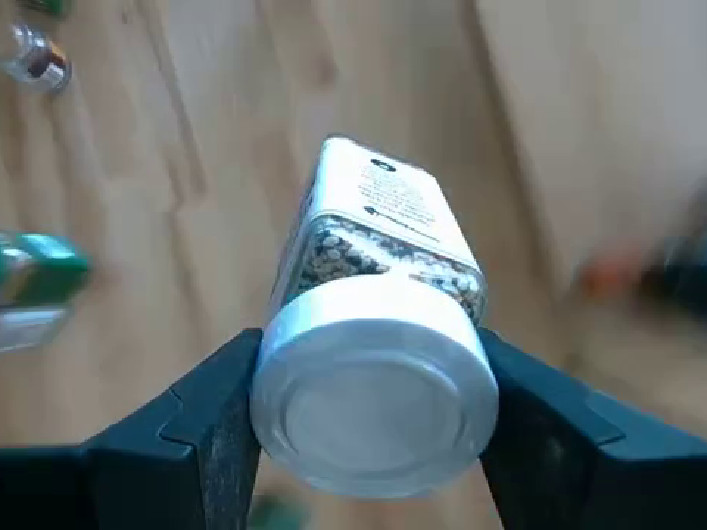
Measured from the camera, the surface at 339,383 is 8cm away.
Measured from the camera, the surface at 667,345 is 32cm away.
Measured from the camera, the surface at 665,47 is 33cm away.
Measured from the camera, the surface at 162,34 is 40cm away.
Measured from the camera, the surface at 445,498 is 37cm away.
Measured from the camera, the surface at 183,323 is 39cm away.
